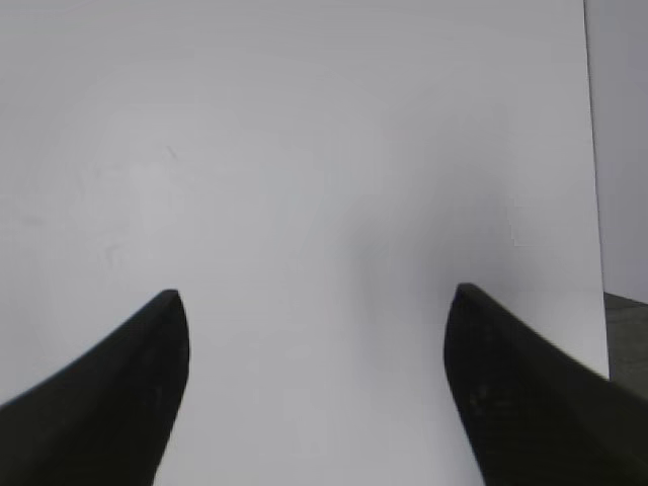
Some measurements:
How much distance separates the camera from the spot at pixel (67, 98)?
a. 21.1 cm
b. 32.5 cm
b. 32.5 cm
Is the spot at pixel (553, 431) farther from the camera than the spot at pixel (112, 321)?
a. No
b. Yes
a. No
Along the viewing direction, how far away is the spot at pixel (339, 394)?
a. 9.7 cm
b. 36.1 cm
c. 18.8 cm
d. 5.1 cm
b. 36.1 cm
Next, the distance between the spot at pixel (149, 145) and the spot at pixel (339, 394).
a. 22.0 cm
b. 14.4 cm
a. 22.0 cm
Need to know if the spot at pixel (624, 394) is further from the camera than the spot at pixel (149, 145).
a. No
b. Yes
a. No
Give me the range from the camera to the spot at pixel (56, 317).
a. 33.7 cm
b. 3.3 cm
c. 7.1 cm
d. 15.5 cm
a. 33.7 cm
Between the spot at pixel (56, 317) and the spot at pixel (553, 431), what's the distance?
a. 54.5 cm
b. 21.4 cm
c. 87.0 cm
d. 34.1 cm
d. 34.1 cm
